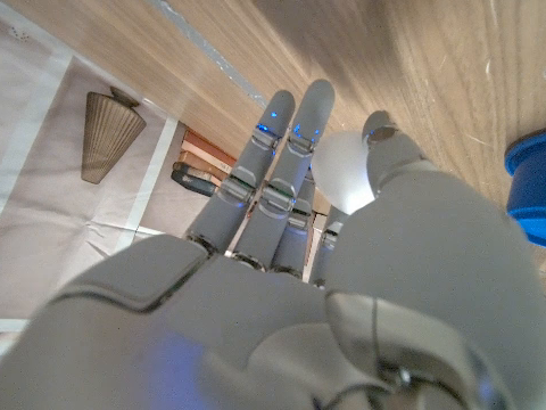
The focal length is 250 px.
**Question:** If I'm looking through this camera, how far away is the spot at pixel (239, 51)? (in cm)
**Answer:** 20.1 cm

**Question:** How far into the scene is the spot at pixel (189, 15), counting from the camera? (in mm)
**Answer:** 189 mm

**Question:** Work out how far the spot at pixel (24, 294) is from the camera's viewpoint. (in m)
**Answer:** 0.358 m

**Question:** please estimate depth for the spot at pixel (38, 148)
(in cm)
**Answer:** 34.3 cm

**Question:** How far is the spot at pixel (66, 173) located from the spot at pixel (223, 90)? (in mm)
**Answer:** 256 mm

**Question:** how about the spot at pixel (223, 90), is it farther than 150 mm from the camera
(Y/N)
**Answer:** Y

